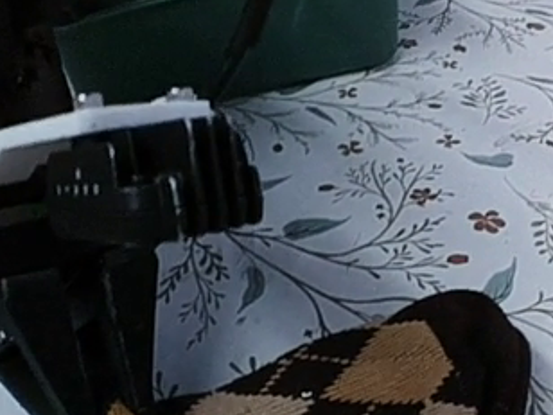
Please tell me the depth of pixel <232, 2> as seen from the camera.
352 millimetres
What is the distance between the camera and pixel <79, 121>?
130 millimetres
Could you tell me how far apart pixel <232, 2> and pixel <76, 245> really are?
222 millimetres
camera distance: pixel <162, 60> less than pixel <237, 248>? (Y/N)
N
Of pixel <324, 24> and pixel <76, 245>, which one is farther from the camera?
pixel <324, 24>
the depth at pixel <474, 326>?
198 millimetres
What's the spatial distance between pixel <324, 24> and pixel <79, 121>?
271 millimetres
